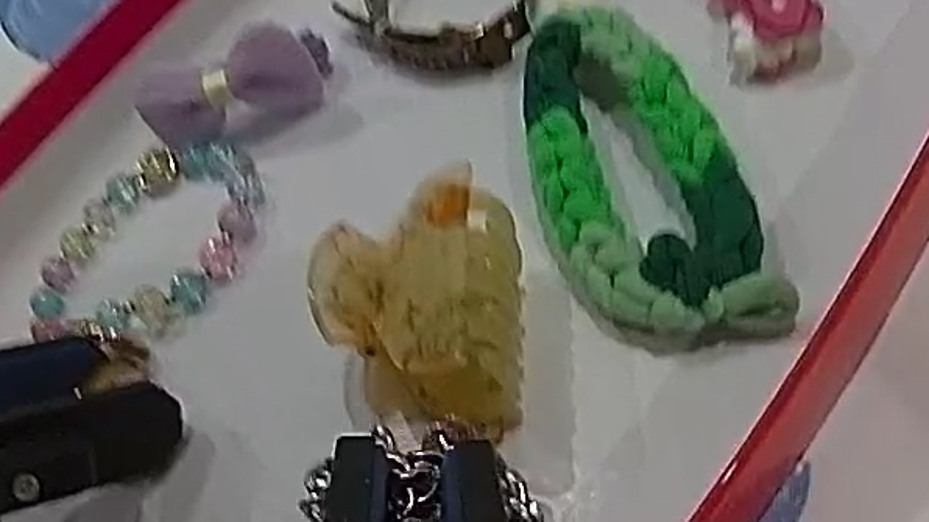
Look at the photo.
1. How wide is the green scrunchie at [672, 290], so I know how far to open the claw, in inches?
1.4 inches
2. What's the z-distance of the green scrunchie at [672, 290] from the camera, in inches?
6.0 inches
